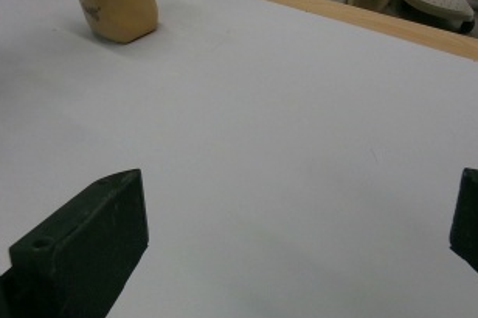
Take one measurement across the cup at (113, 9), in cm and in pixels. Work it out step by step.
Actual size ≈ 7.5 cm
Edge pixels: (83, 9), (157, 9)
Apparent size = 157 − 83 = 74 px
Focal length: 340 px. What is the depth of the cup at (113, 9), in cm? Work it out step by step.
Distance = focal length × actual size / apparent size = 340 × 7.5 / 74 = 34.5 cm
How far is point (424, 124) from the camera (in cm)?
27.7
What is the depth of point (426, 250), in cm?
20.0
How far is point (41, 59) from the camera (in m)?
0.352
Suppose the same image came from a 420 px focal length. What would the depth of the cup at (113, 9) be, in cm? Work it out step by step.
Distance = focal length × actual size / apparent size = 420 × 7.5 / 74 = 42.6 cm
